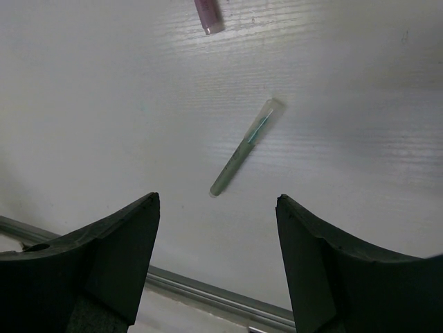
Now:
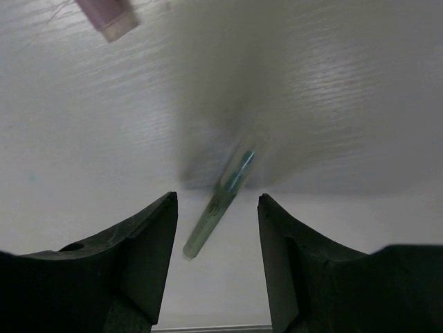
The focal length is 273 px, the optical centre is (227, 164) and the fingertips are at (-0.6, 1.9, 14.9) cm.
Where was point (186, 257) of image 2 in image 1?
[211, 194]
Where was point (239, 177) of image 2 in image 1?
[255, 133]
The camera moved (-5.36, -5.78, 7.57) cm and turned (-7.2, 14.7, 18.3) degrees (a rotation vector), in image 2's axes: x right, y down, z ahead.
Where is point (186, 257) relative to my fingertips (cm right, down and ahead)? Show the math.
Match in image 1: (211, 194)
Lens distortion: small
Corrected for the turn = (211, 194) rotated by (7.2, -14.7, -18.3) degrees = (145, 176)
Disparity in y = 176 − 257 = -81 px
Pixels from centre = 176 − 164 = 12 px
Depth = (focal length × move down − pixels from centre × move ahead) ÷ disparity = (273 × (-5.78) − 12 × 7.57) ÷ (-81) = (-1577.94 − 90.84) ÷ (-81) = -1668.78 ÷ (-81) = 20.6 cm
Right of the camera = (x − centre x) × depth ÷ focal length = (186 − 227) × 20.6 ÷ 273 = -3.1 cm
Down from the camera = (y − centre y) × depth ÷ focal length = (257 − 164) × 20.6 ÷ 273 = 7.0 cm
Offset = (right, down, depth) − fingertips = (-3.1, 7.0, 20.6) − (-0.6, 1.9, 14.9) = (-2.5, 5.1, 5.7) cm
Would closing now pinch that exact spot? no
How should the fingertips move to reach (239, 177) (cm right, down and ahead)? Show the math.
Match in image 1: (255, 133)
Lens distortion: small
Corrected for the turn = (255, 133) rotated by (7.2, -14.7, -18.3) degrees = (168, 101)
Disparity in y = 101 − 177 = -76 px
Pixels from centre = 101 − 164 = -63 px
Depth = (focal length × move down − pixels from centre × move ahead) ÷ disparity = (273 × (-5.78) − (-63) × 7.57) ÷ (-76) = (-1577.94 − (-476.91)) ÷ (-76) = -1101.03 ÷ (-76) = 14.5 cm
Right of the camera = (x − centre x) × depth ÷ focal length = (239 − 227) × 14.5 ÷ 273 = 0.6 cm
Down from the camera = (y − centre y) × depth ÷ focal length = (177 − 164) × 14.5 ÷ 273 = 0.7 cm
Offset = (right, down, depth) − fingertips = (0.6, 0.7, 14.5) − (-0.6, 1.9, 14.9) = (1.2, -1.2, -0.4) cm
Would closing now pinch that exact spot? maybe
